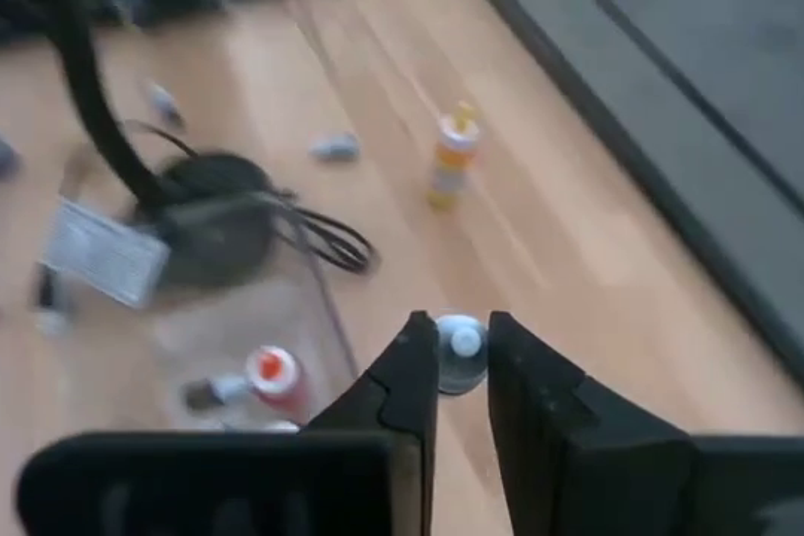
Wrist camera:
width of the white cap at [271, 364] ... 2.7 cm
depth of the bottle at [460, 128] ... 38.5 cm
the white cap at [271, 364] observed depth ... 28.8 cm
